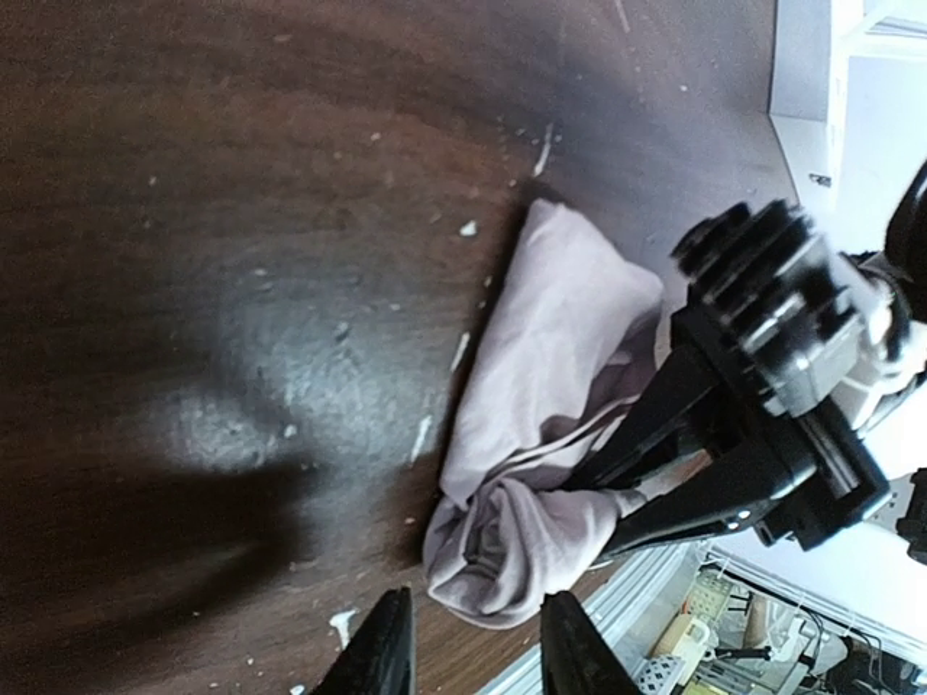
### how much further does the gripper need to advance to be level with the pink fabric at (565, 358)
Answer in inches. Just the number.
2.6

### For alignment with the pink fabric at (565, 358), would you move the gripper left or right?
right

### What up/down adjustment of the end effector, in its own frame, centers it on the pink fabric at (565, 358) (inches)?
1.1 up

